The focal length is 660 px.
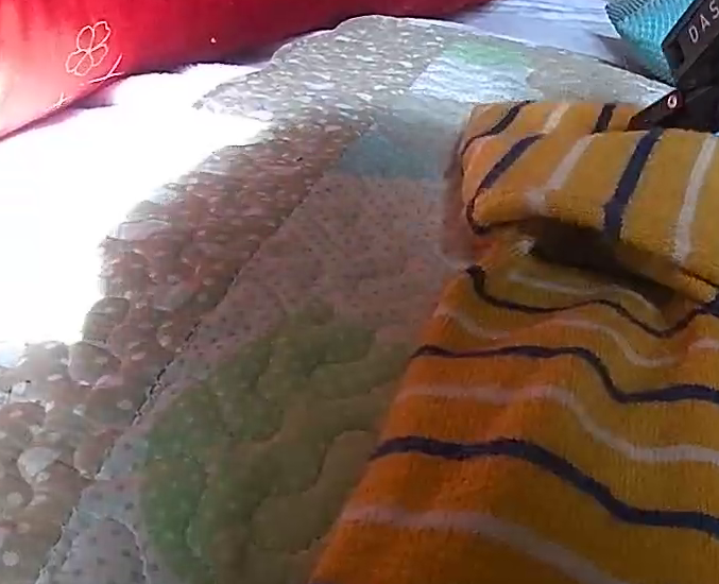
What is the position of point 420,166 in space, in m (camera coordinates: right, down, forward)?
(0.026, -0.057, 0.292)

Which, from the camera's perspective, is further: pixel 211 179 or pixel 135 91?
pixel 135 91

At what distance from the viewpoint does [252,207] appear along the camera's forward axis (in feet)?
0.796

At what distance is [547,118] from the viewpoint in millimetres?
286

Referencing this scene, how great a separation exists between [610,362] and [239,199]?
0.497 feet

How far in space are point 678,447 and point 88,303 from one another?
0.552ft

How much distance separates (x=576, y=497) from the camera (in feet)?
0.391

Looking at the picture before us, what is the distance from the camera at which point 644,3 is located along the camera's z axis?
0.520 metres

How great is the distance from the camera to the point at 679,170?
0.202m

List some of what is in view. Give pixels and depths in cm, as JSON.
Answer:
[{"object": "red embroidered pillow", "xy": [30, 13], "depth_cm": 28.5}, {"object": "yellow striped sweater", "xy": [635, 512], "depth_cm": 12.0}]

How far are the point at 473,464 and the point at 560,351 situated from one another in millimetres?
48

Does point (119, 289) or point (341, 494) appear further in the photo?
point (119, 289)

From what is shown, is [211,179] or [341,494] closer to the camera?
[341,494]

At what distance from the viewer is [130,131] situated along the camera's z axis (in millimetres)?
315

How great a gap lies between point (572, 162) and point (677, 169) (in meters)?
0.036

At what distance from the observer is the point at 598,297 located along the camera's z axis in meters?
0.191

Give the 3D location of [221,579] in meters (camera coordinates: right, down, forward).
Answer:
(-0.028, 0.053, 0.113)

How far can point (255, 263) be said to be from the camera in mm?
210
